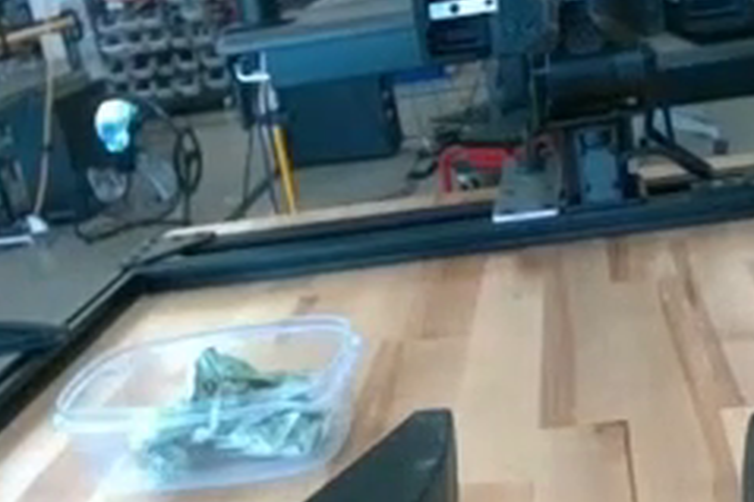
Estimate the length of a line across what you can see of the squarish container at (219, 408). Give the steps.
Physical size ≈ 13.1 cm
Edge pixels: (62, 431), (352, 389)
Size in pixels = sqrt((352 - 62)^2 + (431 - 389)^2) = 293 px
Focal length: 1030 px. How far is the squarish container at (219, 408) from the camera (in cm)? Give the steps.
Distance = focal length * physical size / size in pixels = 1030 * 13.1 / 293 = 46.1 cm
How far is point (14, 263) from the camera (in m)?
3.063
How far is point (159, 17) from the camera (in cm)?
343.4
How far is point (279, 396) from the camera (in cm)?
46.7
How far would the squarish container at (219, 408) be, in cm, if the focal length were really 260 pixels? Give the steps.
Distance = focal length * physical size / size in pixels = 260 * 13.1 / 293 = 11.6 cm
